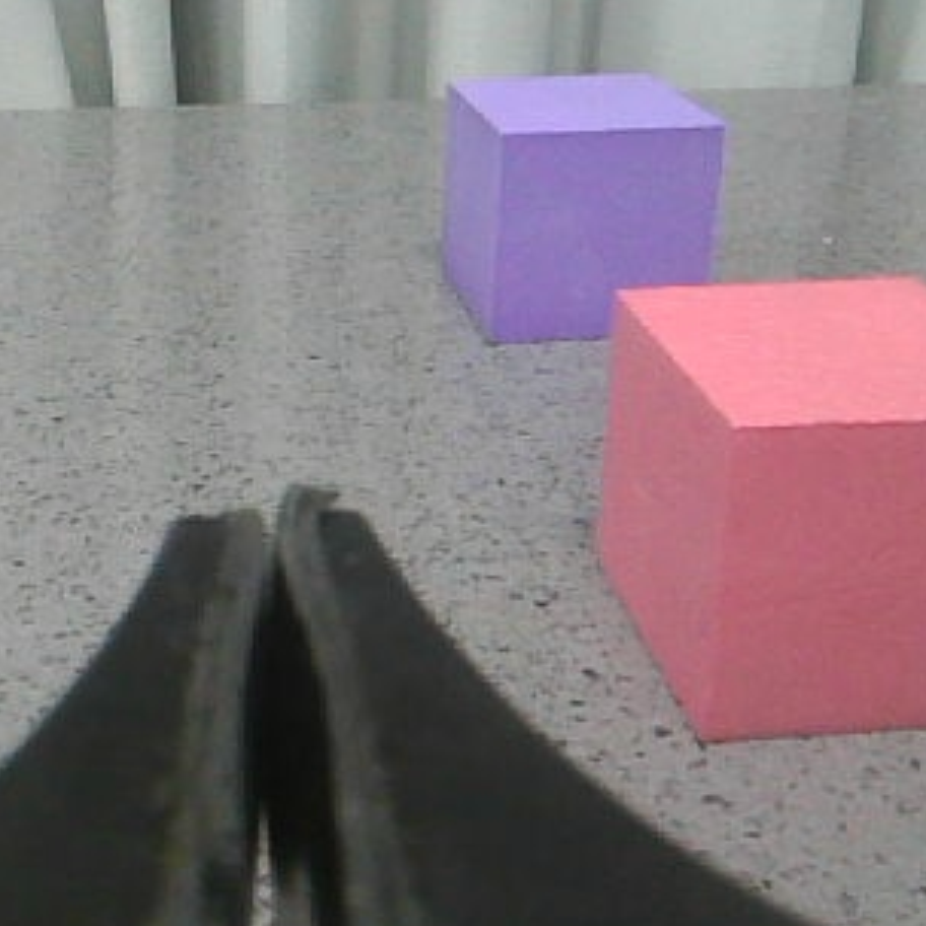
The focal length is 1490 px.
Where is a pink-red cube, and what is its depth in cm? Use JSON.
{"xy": [842, 498], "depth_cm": 23.8}
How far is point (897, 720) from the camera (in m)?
0.253
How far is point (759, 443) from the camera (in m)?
0.233
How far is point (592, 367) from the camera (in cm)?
39.4
